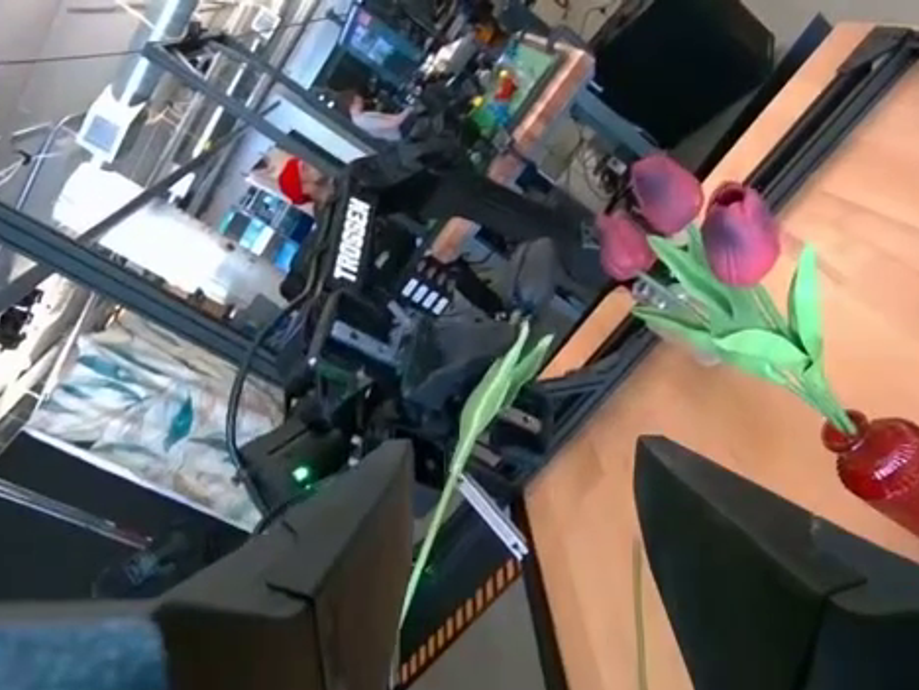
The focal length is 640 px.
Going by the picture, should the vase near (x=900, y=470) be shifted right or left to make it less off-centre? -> Left
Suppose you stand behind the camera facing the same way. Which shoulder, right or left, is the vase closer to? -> Right
